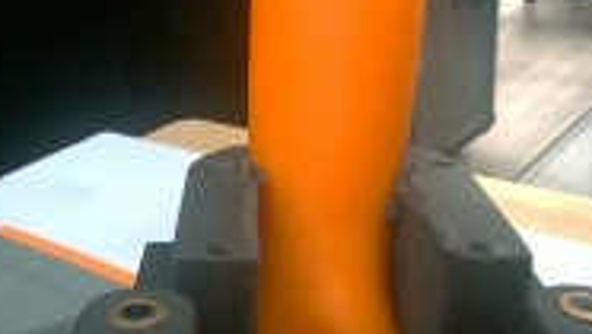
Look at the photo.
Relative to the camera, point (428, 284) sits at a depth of 8.4 centimeters.
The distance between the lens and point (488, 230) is 8.1 centimeters.
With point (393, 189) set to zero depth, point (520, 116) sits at 235.5 centimeters.
